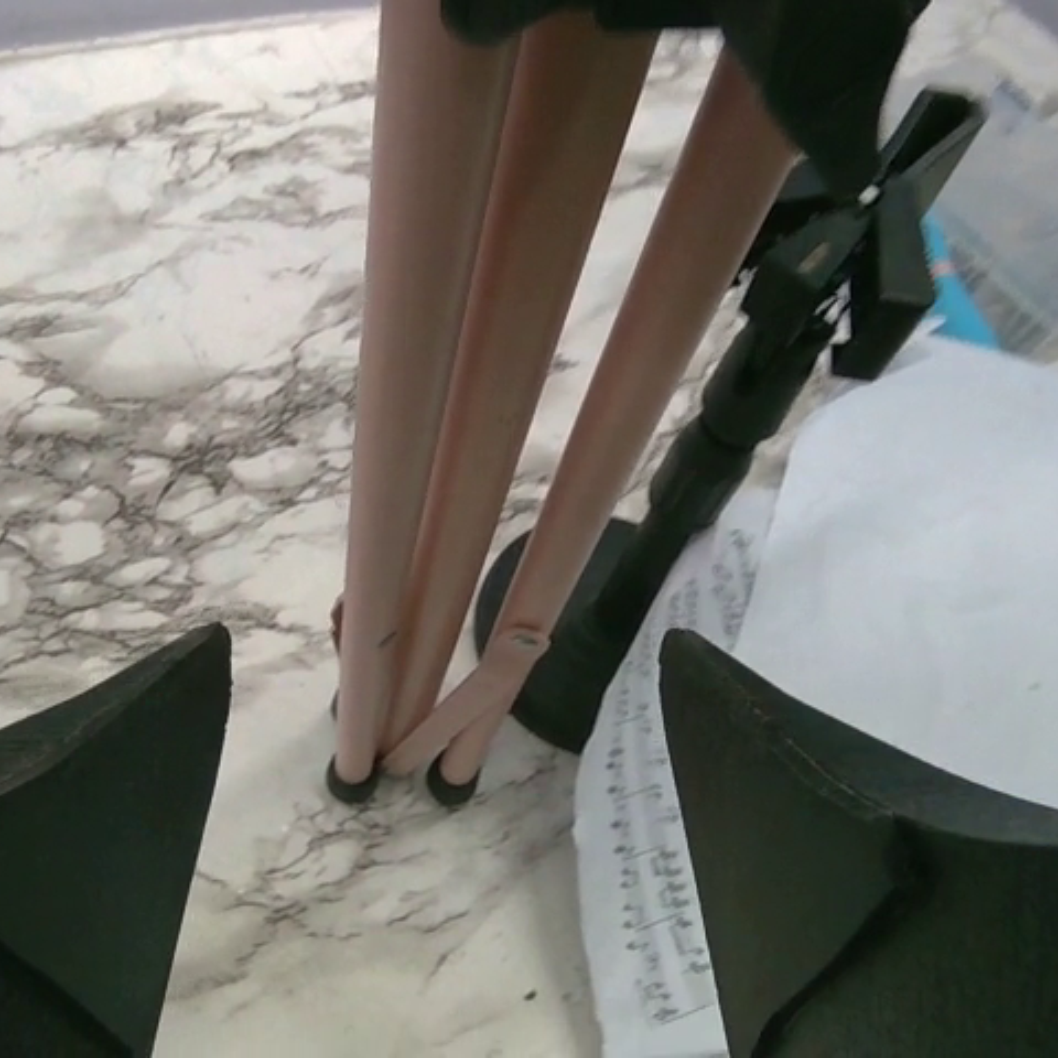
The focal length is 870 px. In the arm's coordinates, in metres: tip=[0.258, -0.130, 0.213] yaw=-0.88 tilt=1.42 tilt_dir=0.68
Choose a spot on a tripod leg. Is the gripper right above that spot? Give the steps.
Tripod leg: pixel (444, 89)
Spot straight below the gripper: (405, 873)
Offset right in the picture ≈ -0.007 m (as if seen from straight overhead; perspective puts the point's pixel right of the landing spot)
Offset up in the picture ≈ 0.036 m
Picture right, in the arm's axes = (cos(yaw), sin(yaw)) = (cos(-0.88), sin(-0.88)) = (0.637, -0.771)
Picture up, in the arm's axes = (-sin(yaw), cos(yaw)) = (0.771, 0.637)
Move = offset right × picture right + offset up × picture up = -0.007 × (0.637, -0.771) + 0.036 × (0.771, 0.637) = (0.023, 0.028) m
New position = tip + move = (0.258, -0.130) + (0.023, 0.028) = (0.281, -0.102) m
Distance to move = √(0.023² + 0.028²) = 0.036 m
Lined up (within 0.02 m)? 0.036 ≥ 0.02, so no
